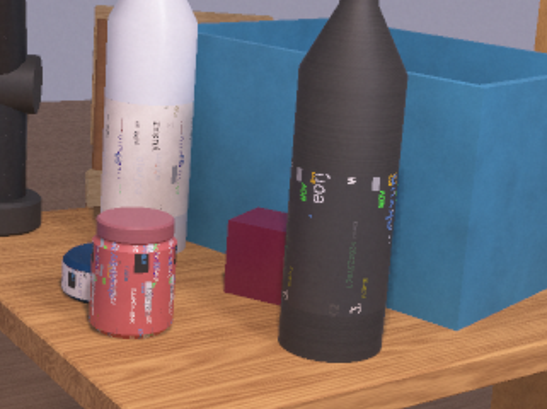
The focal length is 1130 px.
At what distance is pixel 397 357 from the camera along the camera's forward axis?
94.2 centimetres

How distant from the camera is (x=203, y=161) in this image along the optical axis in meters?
1.179

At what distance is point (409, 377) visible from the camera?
35.79 inches

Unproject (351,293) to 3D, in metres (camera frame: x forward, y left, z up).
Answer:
(0.907, -0.063, -0.071)

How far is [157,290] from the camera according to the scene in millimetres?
937

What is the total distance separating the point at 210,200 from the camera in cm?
118.1

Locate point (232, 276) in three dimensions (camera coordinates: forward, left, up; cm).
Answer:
(105.9, 3.7, -6.7)

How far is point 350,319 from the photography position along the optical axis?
913 millimetres

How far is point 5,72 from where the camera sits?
1.149 meters

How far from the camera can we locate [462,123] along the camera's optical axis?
968 mm

